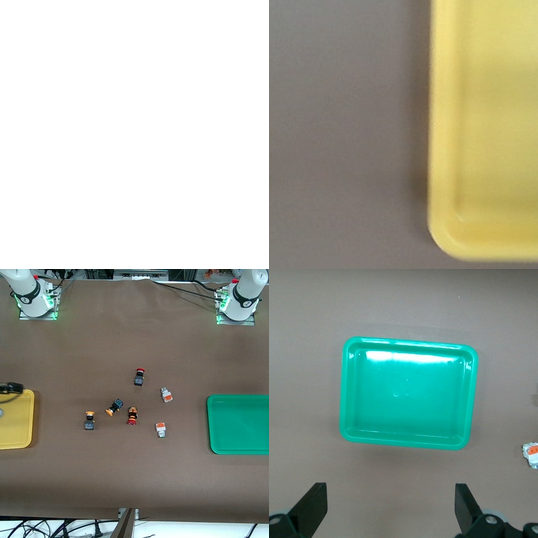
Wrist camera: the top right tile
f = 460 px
From where the camera stands, is the spot at (517, 261) or the spot at (487, 30) closer? The spot at (487, 30)
So how far away from us is the spot at (328, 206) in this picture? Measure in centimetres. 42 centimetres
For this image, is the spot at (298, 102) less than 91 centimetres away from the camera? Yes
Checking: how far is the spot at (357, 74) from my camera right now? Measure in centimetres. 39 centimetres
Could you tell me how far apart the spot at (328, 206) and the spot at (357, 74) really are? Measure in centimetres. 12 centimetres
How far is the spot at (298, 102) from the spot at (487, 30)? Measure in centimetres. 17 centimetres
What depth would a depth sensor at the camera report for the spot at (487, 50)? Measure in centimetres. 38 centimetres
